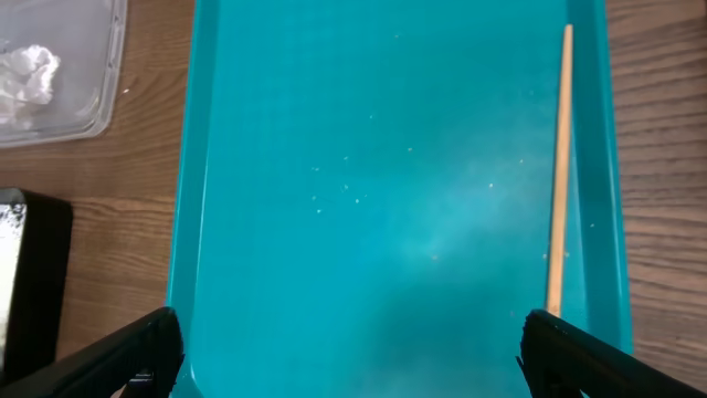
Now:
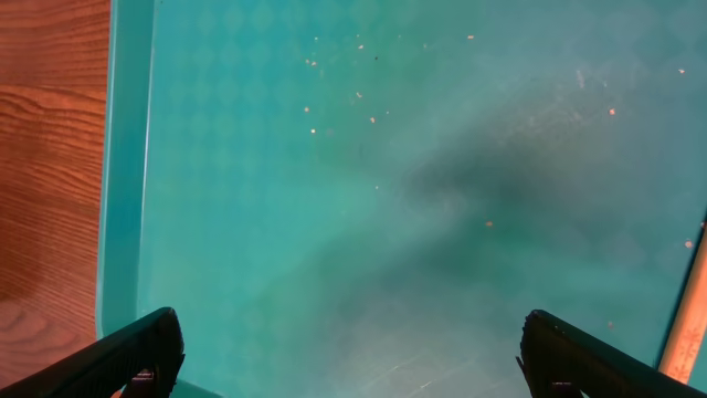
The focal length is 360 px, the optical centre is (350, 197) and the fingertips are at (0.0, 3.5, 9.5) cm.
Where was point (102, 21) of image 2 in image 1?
[168, 150]
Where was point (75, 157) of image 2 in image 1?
[142, 244]
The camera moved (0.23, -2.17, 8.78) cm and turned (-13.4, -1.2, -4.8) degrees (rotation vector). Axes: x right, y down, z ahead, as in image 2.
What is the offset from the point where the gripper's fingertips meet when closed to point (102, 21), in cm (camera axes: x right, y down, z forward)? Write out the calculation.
In image 1: (168, 150)
Lens distortion: small
Without the rotation = (168, 150) rotated by (13.4, 1.2, 4.8) degrees = (174, 45)
Parallax in x = 174 - 102 = 72 px
Pixels from centre = 174 - 350 = -176 px
Depth = (focal length * move right - pixels from centre * move ahead) / parallax = (360 * 0.23 - (-176) * 8.78) / 72 = (82.8 - (-1545.28)) / 72 = 1628.08 / 72 = 22.6 cm
Right of the camera ≈ -15.8 cm
Down from the camera ≈ -11.2 cm
Offset = (right, down, depth) - fingertips = (-15.8, -11.2, 22.6) - (0.0, 3.5, 9.5) = (-15.8, -14.7, 13.1) cm
Between the fingers? no
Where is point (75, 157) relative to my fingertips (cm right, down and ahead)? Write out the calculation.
In image 1: (142, 244)
Lens distortion: small
Without the rotation = (142, 244) rotated by (13.4, 1.2, 4.8) degrees = (152, 142)
Parallax in x = 152 - 75 = 77 px
Pixels from centre = 152 - 350 = -198 px
Depth = (focal length * move right - pixels from centre * move ahead) / parallax = (360 * 0.23 - (-198) * 8.78) / 77 = (82.8 - (-1738.44)) / 77 = 1821.24 / 77 = 23.7 cm
Right of the camera ≈ -18.4 cm
Down from the camera ≈ -2.7 cm
Offset = (right, down, depth) - fingertips = (-18.4, -2.7, 23.7) - (0.0, 3.5, 9.5) = (-18.4, -6.2, 14.2) cm
Between the fingers? no
